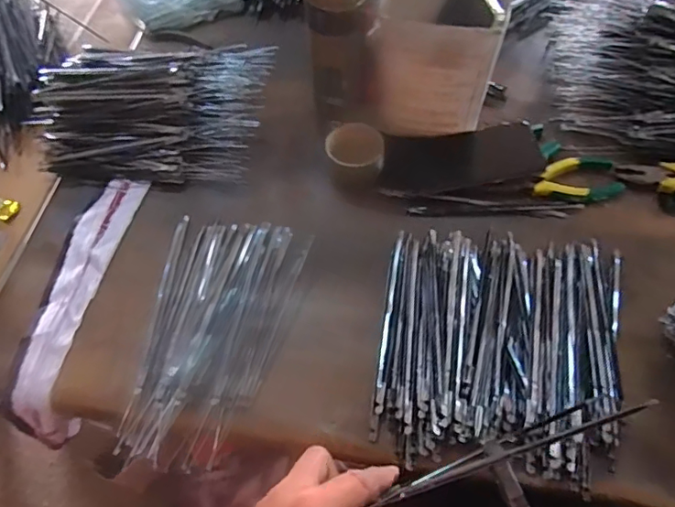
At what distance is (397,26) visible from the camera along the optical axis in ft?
1.715

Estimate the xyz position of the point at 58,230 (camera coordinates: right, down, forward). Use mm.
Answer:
(-319, -27, 601)

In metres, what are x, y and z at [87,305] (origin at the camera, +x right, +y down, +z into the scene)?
(-0.265, 0.055, 0.559)

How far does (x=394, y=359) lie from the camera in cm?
49.8

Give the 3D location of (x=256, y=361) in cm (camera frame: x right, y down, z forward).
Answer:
(-7.7, 10.3, 51.0)

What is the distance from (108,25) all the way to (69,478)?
87.1 centimetres

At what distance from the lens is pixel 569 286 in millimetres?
516

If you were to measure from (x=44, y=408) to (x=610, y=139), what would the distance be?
66.8cm

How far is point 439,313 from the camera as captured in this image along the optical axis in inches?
20.09

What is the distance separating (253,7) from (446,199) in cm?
43.8

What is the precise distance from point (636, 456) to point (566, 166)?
1.030 feet

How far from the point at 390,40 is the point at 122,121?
1.078ft

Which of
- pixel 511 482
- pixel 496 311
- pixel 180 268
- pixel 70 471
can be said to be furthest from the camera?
pixel 70 471

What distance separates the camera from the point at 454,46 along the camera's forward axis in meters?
0.524

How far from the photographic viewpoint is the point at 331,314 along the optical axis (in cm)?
53.7

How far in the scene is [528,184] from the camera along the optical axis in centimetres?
59.2

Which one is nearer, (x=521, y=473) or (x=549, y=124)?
(x=521, y=473)

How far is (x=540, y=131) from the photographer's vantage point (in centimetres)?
63.1

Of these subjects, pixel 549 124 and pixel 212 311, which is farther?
pixel 549 124

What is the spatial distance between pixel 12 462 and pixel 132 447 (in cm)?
85.9

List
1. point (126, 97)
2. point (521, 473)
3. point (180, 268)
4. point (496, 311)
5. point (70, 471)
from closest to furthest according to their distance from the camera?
point (521, 473) → point (496, 311) → point (180, 268) → point (126, 97) → point (70, 471)

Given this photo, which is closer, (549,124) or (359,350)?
(359,350)

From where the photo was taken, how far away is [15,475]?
1110 millimetres
